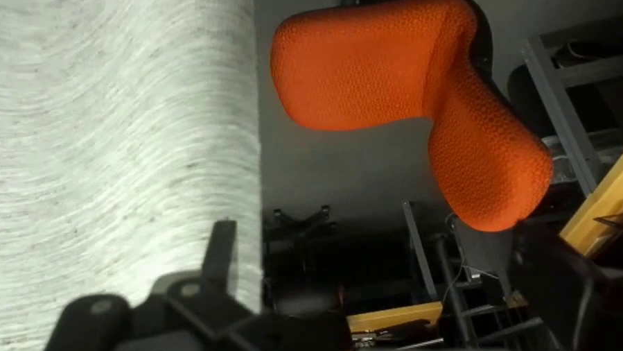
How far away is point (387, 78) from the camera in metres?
1.46

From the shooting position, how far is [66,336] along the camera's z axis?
95mm

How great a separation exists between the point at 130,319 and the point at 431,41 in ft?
4.49

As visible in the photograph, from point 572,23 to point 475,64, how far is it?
1.35 m

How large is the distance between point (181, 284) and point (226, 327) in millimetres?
24

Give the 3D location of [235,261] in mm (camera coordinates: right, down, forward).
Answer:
(-21, 24, 140)

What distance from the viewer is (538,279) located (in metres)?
0.15

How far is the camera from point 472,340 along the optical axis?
3.94 m

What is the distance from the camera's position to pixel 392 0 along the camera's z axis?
1.34 m

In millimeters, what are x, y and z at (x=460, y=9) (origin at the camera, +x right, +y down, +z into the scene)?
(370, -416, 1301)

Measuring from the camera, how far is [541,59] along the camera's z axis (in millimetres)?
2336

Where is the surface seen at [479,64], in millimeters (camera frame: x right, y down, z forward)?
(411, -274, 1283)

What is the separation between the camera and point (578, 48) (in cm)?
237.5

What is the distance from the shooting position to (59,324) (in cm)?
9.9

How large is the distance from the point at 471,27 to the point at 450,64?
10.5 cm

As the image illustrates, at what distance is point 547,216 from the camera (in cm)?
273.2
